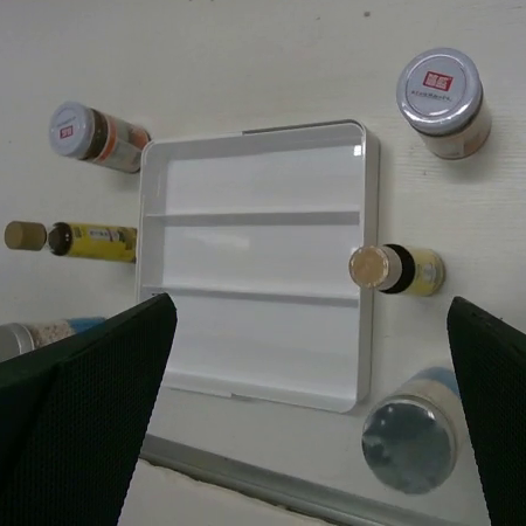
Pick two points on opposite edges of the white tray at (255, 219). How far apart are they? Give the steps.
Physical span ≈ 27.3 cm
Edge pixels: (250, 396), (261, 131)
Span in pixels = √((261 - 250)² + (396 - 131)²) = 265 px
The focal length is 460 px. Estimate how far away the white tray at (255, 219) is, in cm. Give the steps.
Depth = focal length × physical span / span in pixels = 460 × 27.3 / 265 = 47.4 cm
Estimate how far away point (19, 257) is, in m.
0.671
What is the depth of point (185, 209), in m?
0.537
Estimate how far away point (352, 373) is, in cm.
44.5
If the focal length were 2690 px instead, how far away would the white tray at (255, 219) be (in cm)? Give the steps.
Depth = focal length × physical span / span in pixels = 2690 × 27.3 / 265 = 277.1 cm
